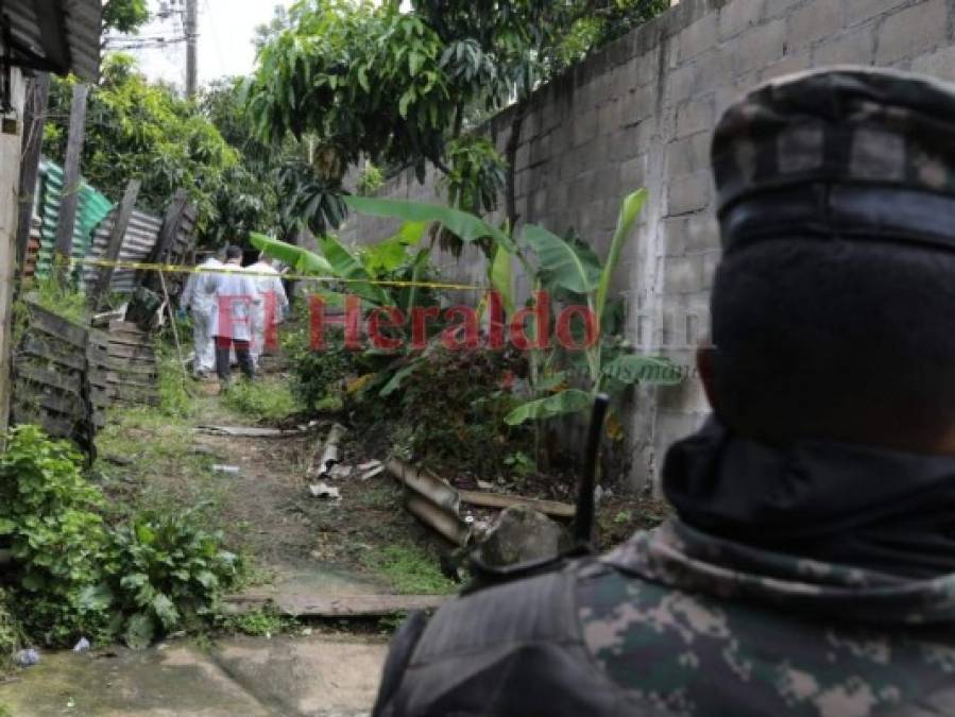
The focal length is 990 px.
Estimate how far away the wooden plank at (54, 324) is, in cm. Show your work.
Opposite edges: (27, 314), (89, 334)
Actual size ~ 37.2 cm
Size in the image = sqrt((89 - 27)**2 + (334 - 314)**2) = 65 px
Distance = focal length * actual size / size in the image = 990 * 37.2 / 65 = 566.6 cm
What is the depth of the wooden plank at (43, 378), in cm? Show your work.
Opposite edges: (13, 365), (84, 385)
Actual size ~ 40.7 cm
Size in the image = sqrt((84 - 13)**2 + (385 - 365)**2) = 74 px
Distance = focal length * actual size / size in the image = 990 * 40.7 / 74 = 544.5 cm
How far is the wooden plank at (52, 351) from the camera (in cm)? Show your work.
Opposite edges: (19, 345), (86, 357)
Actual size ~ 37.7 cm
Size in the image = sqrt((86 - 19)**2 + (357 - 345)**2) = 68 px
Distance = focal length * actual size / size in the image = 990 * 37.7 / 68 = 548.9 cm
